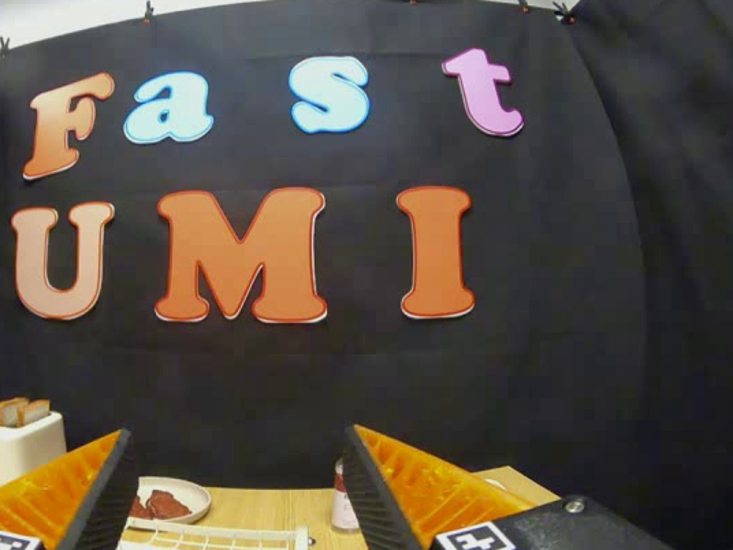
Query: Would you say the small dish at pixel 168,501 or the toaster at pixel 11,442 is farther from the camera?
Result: the small dish
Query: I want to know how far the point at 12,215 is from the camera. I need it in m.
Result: about 0.795 m
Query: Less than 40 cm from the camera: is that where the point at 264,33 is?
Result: no
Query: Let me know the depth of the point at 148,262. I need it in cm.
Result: about 81.3 cm
